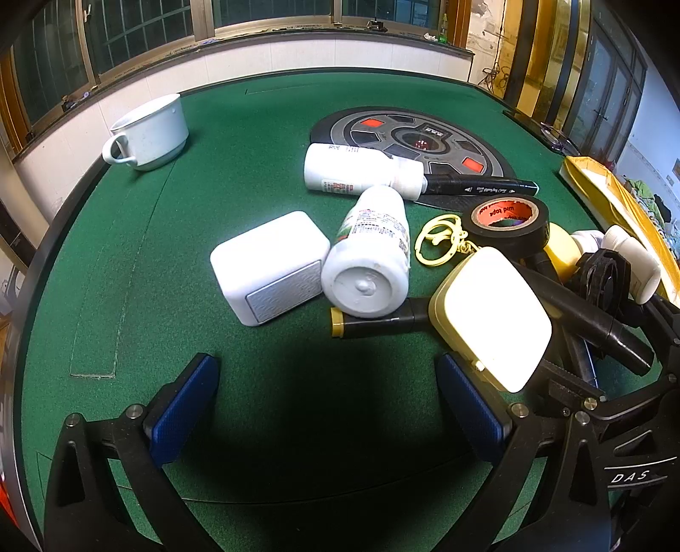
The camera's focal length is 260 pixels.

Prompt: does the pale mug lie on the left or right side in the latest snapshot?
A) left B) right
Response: A) left

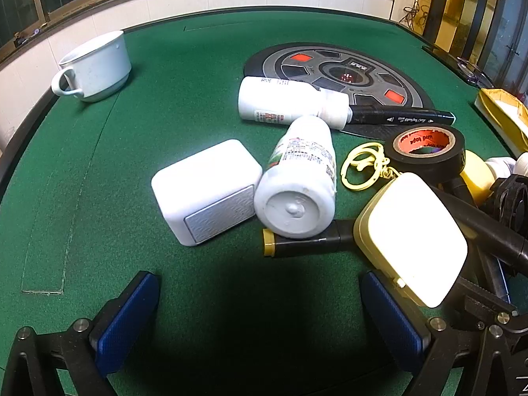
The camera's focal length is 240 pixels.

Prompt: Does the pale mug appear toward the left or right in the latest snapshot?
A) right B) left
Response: B) left

